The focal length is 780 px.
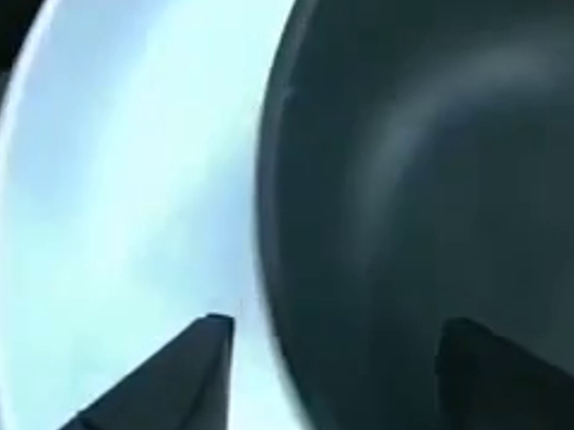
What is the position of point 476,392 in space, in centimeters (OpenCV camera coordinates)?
(2.2, 2.1, 9.2)

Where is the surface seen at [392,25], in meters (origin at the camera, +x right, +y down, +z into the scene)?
(0.022, -0.040, 0.165)

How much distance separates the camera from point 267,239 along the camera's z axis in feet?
0.419

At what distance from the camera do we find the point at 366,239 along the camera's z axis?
0.175m

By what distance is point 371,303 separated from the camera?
0.566 feet

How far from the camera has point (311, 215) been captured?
0.505 ft

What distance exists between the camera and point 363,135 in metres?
0.173

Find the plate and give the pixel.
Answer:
(114, 181)

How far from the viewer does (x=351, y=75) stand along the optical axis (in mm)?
161

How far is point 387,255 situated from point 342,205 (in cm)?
1.8

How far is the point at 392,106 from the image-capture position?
6.98 inches

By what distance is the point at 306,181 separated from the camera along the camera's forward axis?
15.0 cm
